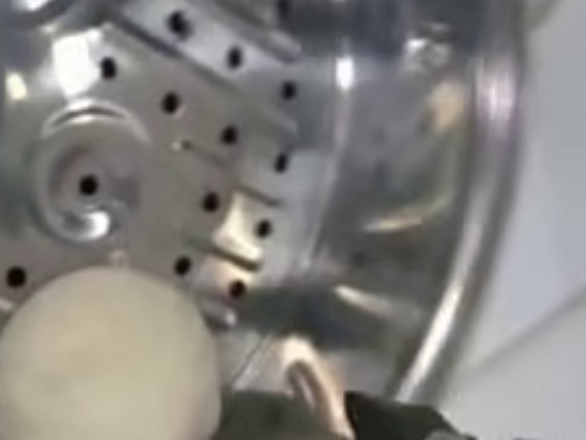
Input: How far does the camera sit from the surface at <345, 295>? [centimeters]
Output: 30.5
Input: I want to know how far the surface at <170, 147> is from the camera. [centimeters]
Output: 27.2
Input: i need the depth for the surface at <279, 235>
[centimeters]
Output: 30.3
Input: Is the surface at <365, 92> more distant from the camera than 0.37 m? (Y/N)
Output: N.
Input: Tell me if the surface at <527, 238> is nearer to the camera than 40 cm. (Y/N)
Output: N.
